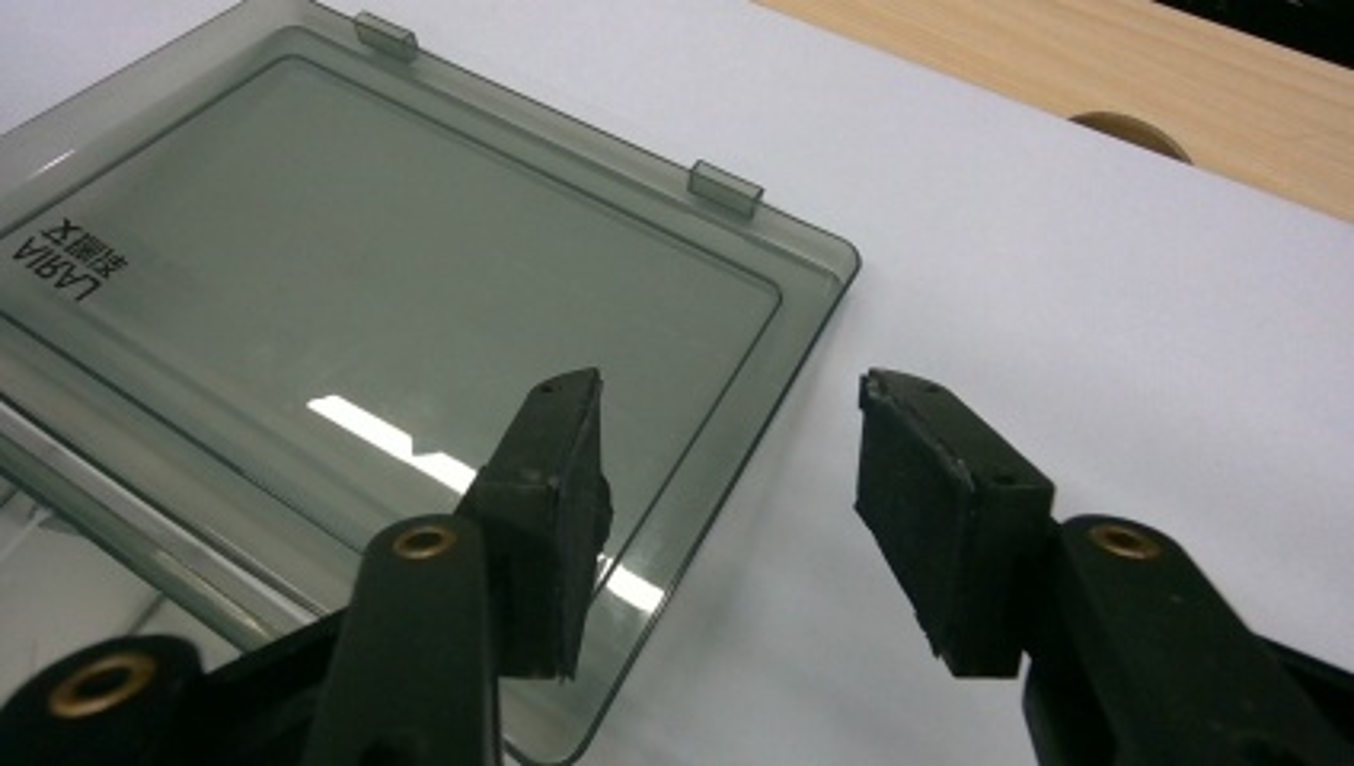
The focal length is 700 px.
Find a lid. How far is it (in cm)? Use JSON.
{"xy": [327, 244], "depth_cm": 18.7}
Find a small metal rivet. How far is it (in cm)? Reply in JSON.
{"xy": [116, 678], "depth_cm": 5.0}
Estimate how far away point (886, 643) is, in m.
0.149
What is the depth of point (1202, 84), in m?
0.241
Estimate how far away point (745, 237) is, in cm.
18.8
